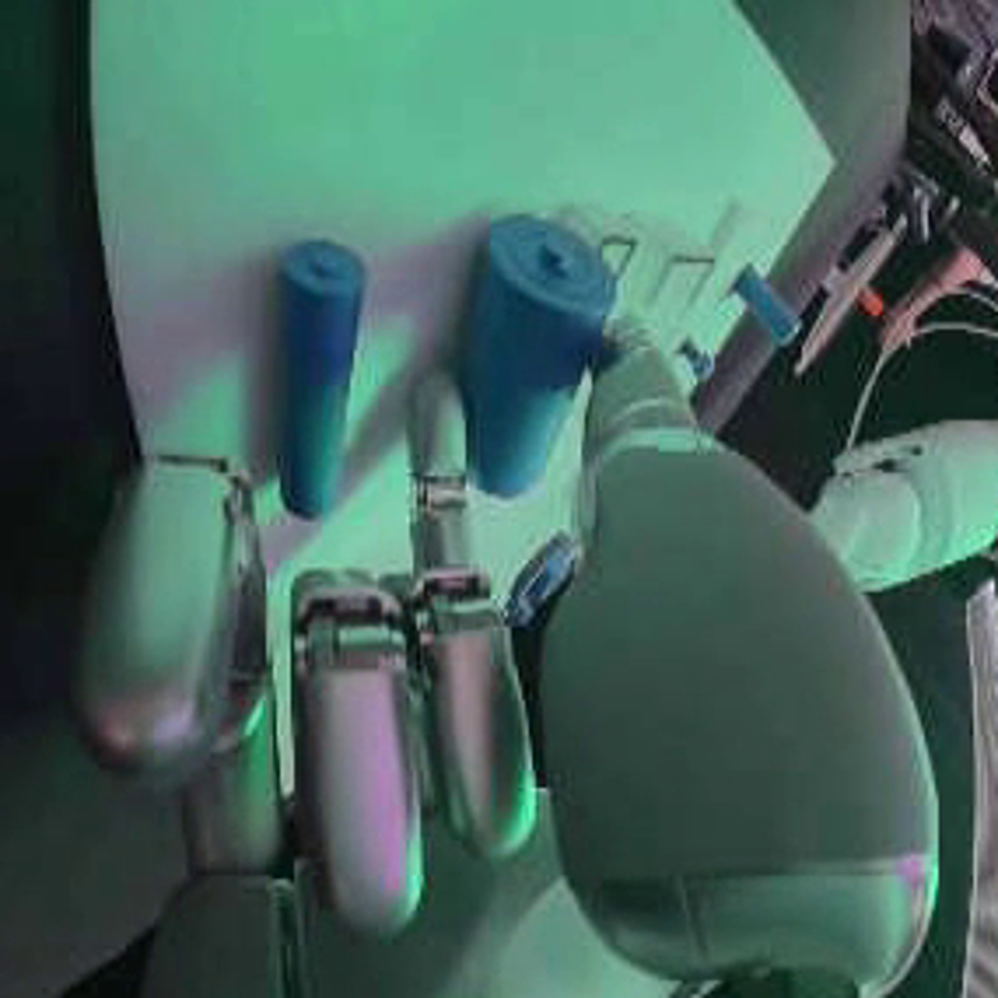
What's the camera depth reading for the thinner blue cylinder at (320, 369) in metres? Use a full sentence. The distance from the camera to the thinner blue cylinder at (320, 369) is 0.08m.
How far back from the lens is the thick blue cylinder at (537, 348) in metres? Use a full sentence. The thick blue cylinder at (537, 348) sits 0.11m from the camera.
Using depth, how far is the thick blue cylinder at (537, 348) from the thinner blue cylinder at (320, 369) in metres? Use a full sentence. The direct distance between the thick blue cylinder at (537, 348) and the thinner blue cylinder at (320, 369) works out to 0.05m.
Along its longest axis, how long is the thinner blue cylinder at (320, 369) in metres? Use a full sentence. Lengthwise, the thinner blue cylinder at (320, 369) comes in at around 0.05m.
